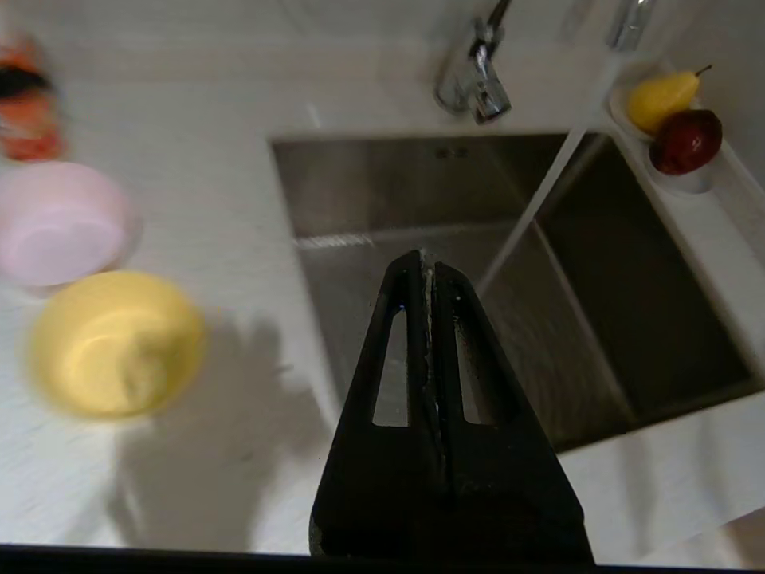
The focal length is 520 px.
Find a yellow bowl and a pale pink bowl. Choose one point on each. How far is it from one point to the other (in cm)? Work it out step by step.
Yellow bowl: at (117, 337), depth ≈ 42.3 cm
Pale pink bowl: at (53, 222), depth ≈ 45.4 cm
Difference in the image plane ≈ 12.3 cm
Depth difference = 45.4 - 42.3 = 3.1 cm
Distance = sqrt(difference in the image plane^2 + depth difference^2) = sqrt(12.3^2 + 3.1^2) = 12.7 cm
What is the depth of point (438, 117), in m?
0.662
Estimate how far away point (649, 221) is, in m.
0.712
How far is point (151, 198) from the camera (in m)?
0.498
